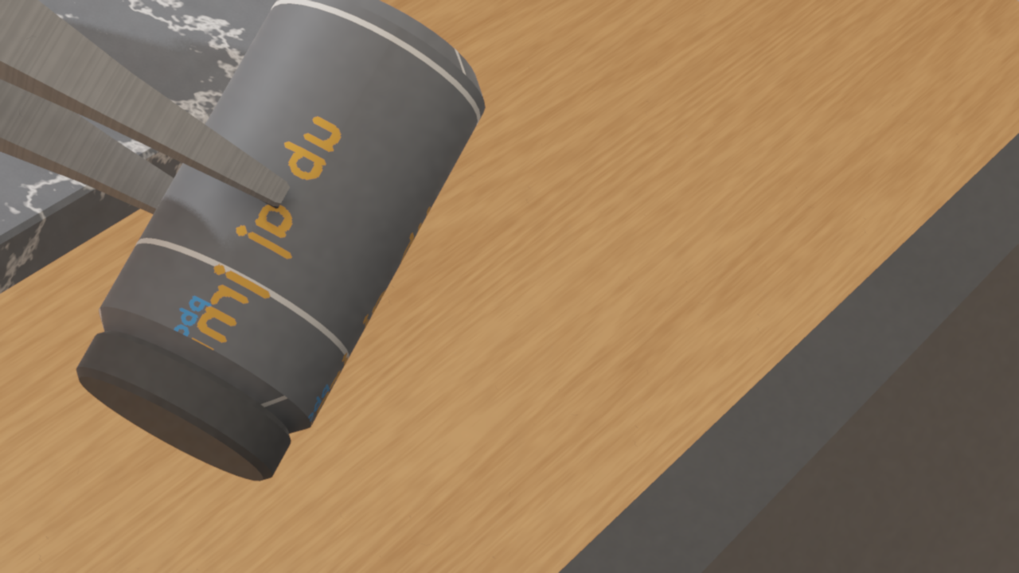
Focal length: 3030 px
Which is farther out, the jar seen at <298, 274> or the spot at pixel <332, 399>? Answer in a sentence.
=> The spot at pixel <332, 399> is more distant.
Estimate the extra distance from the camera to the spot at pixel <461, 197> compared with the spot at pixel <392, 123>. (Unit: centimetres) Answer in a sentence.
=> I'd say 212.4 cm.
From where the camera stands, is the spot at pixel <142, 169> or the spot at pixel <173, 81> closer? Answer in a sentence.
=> The nearer one is the spot at pixel <142, 169>.
